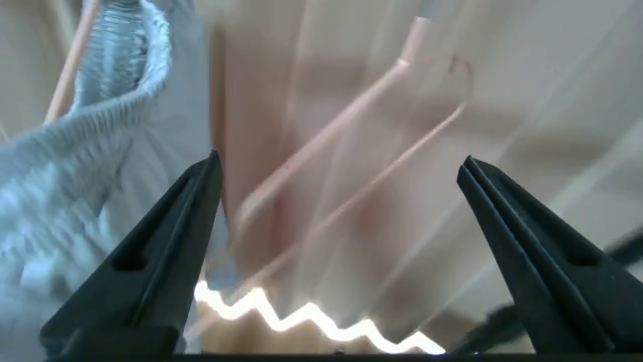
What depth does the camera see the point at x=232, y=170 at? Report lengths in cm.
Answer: around 59 cm
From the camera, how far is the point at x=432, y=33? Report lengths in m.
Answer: around 0.37 m
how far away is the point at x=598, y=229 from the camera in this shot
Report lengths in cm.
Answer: around 61 cm
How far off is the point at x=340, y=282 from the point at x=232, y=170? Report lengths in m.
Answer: around 0.41 m
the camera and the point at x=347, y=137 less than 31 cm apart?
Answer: no
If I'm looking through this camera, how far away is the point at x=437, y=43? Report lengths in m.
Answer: around 0.38 m
